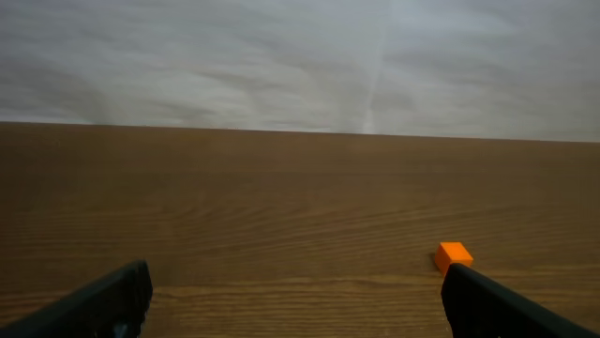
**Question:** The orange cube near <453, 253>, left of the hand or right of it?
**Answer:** Right

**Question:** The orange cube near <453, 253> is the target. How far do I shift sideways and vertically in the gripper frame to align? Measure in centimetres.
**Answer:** 16.8 centimetres right / 15.4 centimetres down

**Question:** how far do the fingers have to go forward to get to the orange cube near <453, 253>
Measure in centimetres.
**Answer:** ~18.8 centimetres

